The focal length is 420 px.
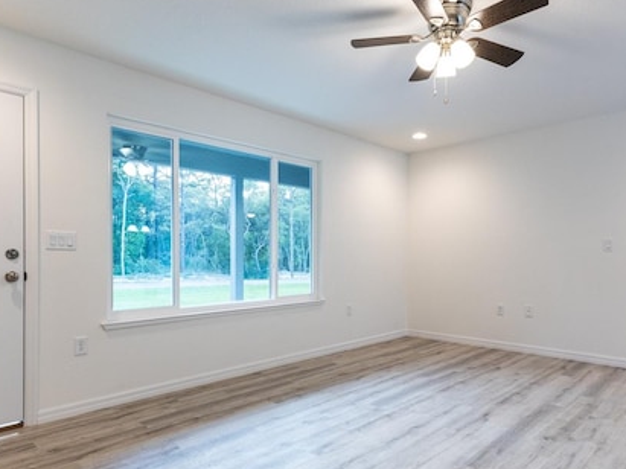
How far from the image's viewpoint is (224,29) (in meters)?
2.79

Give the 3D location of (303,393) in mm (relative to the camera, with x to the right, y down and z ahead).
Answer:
(-65, 1275, 3308)

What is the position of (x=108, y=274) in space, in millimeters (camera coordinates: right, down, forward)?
(-1488, 309, 3226)

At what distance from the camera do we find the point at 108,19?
8.93ft

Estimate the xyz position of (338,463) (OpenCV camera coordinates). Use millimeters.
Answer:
(141, 1221, 2163)

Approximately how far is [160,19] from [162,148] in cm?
118

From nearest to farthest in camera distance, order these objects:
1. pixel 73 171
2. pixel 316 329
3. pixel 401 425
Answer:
pixel 401 425
pixel 73 171
pixel 316 329

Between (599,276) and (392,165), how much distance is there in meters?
2.73

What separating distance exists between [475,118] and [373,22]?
2.12 metres

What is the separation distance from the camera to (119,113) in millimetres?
3342

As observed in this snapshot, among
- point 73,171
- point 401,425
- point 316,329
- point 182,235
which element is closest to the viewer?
point 401,425

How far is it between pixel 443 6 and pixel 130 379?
10.7ft

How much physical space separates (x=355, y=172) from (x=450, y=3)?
285 cm

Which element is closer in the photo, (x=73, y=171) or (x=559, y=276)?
(x=73, y=171)

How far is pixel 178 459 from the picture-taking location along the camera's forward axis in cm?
227

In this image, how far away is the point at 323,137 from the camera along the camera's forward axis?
4783 mm

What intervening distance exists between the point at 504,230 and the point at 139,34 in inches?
160

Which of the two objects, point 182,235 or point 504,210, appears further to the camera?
point 504,210

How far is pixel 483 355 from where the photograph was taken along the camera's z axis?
14.7 ft

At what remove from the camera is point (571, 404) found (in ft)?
9.57

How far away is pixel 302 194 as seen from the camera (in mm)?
4735

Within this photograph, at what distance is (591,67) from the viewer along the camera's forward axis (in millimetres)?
3108
